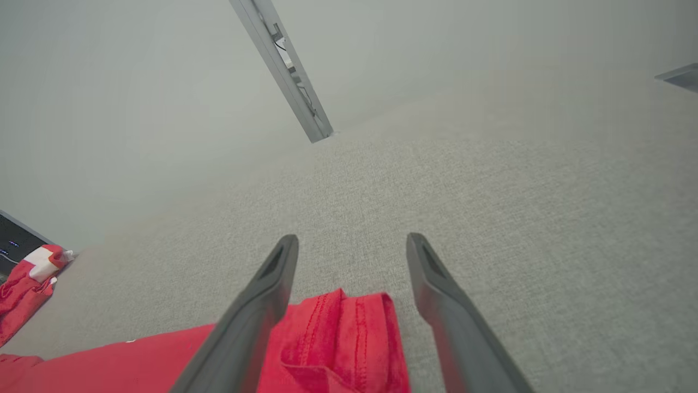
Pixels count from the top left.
the point at (x=277, y=186) vs the point at (x=343, y=219) depth delta ... 9.7 centimetres
the point at (x=264, y=19) rearward offset from the point at (x=251, y=343) ... 46.9 centimetres
camera proximity the point at (x=339, y=326) vs the point at (x=329, y=151) ... The point at (x=339, y=326)
measured distance the point at (x=339, y=326) to the point at (x=343, y=219) ... 10.2 centimetres
the point at (x=196, y=208) depth (from camera) ... 39.6 centimetres
true distance the point at (x=277, y=186) to the point at (x=264, y=19) ... 42.2 centimetres
the point at (x=196, y=208) / the point at (x=251, y=343) distance ... 39.1 centimetres
